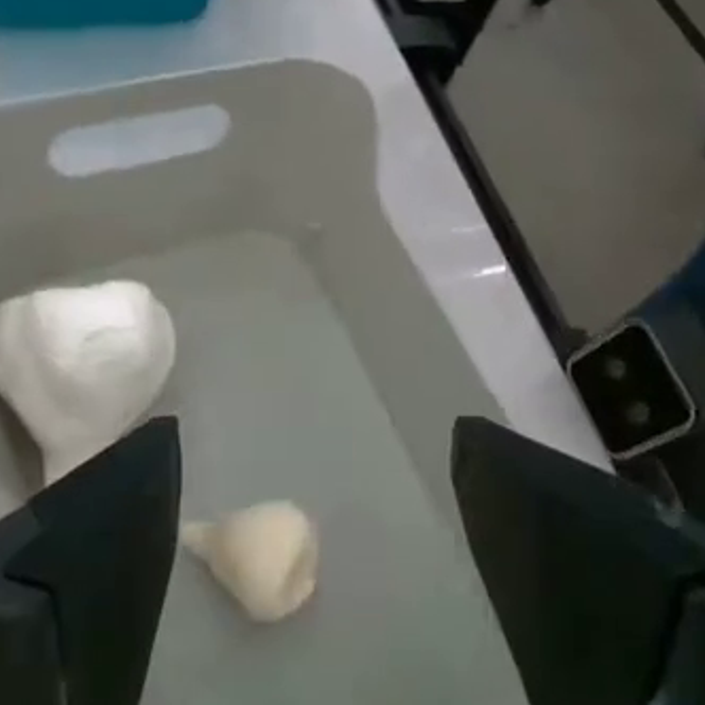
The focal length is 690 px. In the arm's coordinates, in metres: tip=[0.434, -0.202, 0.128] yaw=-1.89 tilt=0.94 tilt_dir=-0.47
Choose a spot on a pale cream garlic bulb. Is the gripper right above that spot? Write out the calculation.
Pale cream garlic bulb: pixel (253, 546)
Where the gripper would land: (212, 613)
Offset right in the picture: about 0.009 m
Offset up in the picture: about 0.015 m
Picture right, in the arm's axes = (cos(yaw), sin(yaw)) = (cos(-1.89), sin(-1.89)) = (-0.314, -0.949)
Picture up, in the arm's axes = (-sin(yaw), cos(yaw)) = (0.949, -0.314)
Move = offset right * picture right + offset up * picture up = 0.009 * (-0.314, -0.949) + 0.015 * (0.949, -0.314) = (0.011, -0.013) m
Goal = tip + move = (0.434, -0.202) + (0.011, -0.013) = (0.445, -0.215) m
Distance to move = sqrt(0.011^2 + (-0.013)^2) = 0.017 m
Lined up (within 0.02 m)? 0.017 < 0.02, so yes
